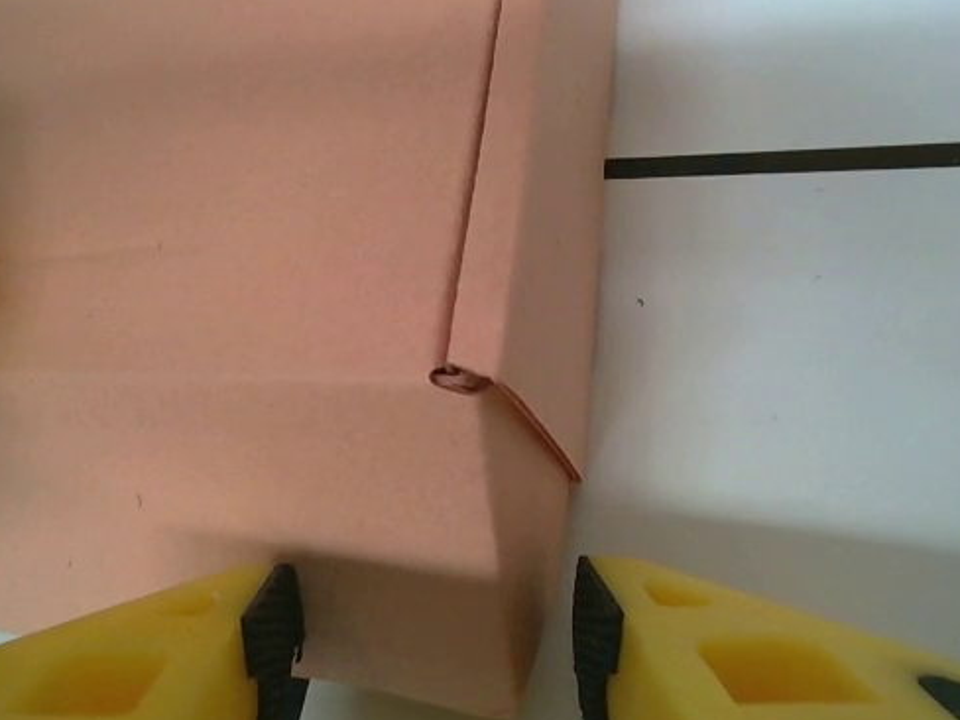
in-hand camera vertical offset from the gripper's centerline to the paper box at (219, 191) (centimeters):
up 4.0
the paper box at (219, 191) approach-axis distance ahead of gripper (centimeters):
3.3
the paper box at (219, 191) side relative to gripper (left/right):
left
